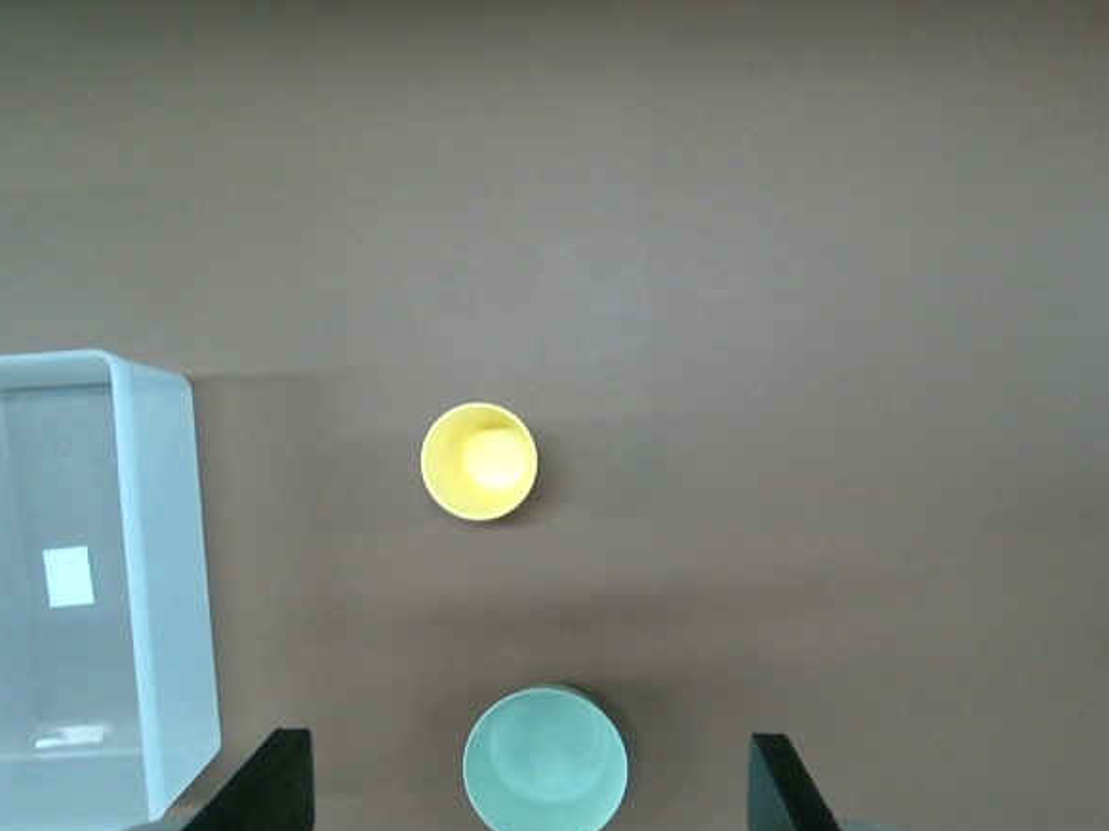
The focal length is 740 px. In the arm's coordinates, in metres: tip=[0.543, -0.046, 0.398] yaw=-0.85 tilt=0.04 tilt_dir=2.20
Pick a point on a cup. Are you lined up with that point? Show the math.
Cup: at (479, 462)
Spot straight below the gripper: (588, 501)
Offset right in the image: about -0.082 m
Offset up in the image: about 0.032 m
Image right, in the arm's axes = (cos(yaw), sin(yaw)) = (cos(-0.85), sin(-0.85)) = (0.660, -0.751)
Image up, in the arm's axes = (-sin(yaw), cos(yaw)) = (0.751, 0.660)
Move = offset right * image right + offset up * image up = -0.082 * (0.660, -0.751) + 0.032 * (0.751, 0.660) = (-0.030, 0.083) m
Goal = tip + move = (0.543, -0.046) + (-0.030, 0.083) = (0.513, 0.037) m
Distance to move = sqrt((-0.030)^2 + 0.083^2) = 0.088 m
Lined up (within 0.02 m)? 0.088 >= 0.02, so no
